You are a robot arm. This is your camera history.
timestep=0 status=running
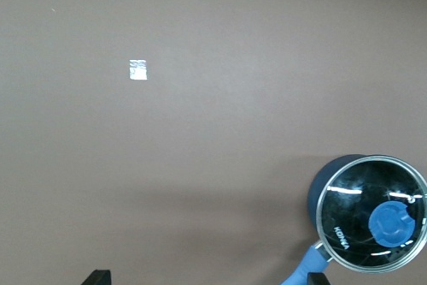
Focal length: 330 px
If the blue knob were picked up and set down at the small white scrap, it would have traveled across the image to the left.
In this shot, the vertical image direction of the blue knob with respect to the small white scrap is down.
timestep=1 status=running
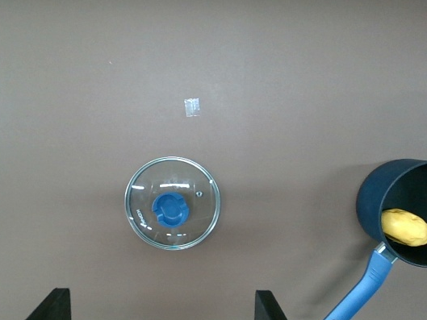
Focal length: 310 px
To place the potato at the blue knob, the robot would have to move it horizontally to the left in the image.
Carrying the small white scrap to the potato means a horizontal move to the right in the frame.
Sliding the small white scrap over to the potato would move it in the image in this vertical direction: down.
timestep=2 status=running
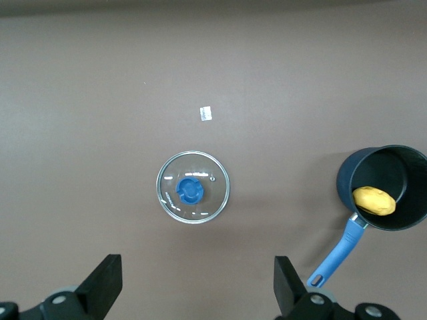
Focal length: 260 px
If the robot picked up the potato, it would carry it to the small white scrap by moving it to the left in the frame.
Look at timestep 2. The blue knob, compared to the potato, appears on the left side in the image.
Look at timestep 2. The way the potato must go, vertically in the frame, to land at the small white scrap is up.
